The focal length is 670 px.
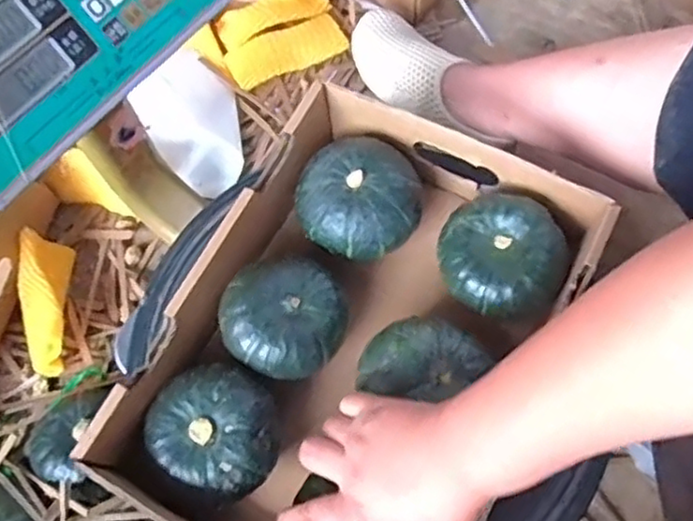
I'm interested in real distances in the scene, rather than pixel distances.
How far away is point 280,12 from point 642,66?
0.45 metres

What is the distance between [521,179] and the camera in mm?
528

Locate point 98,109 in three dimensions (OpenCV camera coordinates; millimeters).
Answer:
(-169, -103, 456)

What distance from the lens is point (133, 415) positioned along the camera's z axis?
472mm

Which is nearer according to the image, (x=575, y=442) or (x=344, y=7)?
(x=575, y=442)

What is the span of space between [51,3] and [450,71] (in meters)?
0.39

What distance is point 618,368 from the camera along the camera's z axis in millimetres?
309

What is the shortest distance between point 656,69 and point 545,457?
1.060 ft

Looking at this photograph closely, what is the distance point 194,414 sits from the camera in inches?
18.31

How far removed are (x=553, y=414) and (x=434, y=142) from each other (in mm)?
276

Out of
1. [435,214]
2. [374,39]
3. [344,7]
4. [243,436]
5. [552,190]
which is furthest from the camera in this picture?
[344,7]

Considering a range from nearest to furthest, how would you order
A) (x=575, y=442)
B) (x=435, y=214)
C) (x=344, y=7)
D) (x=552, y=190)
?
(x=575, y=442), (x=552, y=190), (x=435, y=214), (x=344, y=7)

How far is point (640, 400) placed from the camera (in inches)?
12.12

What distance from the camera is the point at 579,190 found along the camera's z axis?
500 millimetres

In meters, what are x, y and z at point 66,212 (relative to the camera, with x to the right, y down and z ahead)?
(-0.311, -0.053, 0.740)

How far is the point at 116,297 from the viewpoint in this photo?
0.70 m

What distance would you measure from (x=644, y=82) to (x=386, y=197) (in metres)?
0.22

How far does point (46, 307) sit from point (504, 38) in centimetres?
60.2

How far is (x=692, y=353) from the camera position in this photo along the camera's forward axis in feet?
0.94

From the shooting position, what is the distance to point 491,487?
14.12 inches

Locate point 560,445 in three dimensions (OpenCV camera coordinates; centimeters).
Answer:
(10.8, 9.3, 33.7)

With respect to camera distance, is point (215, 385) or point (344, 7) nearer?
point (215, 385)
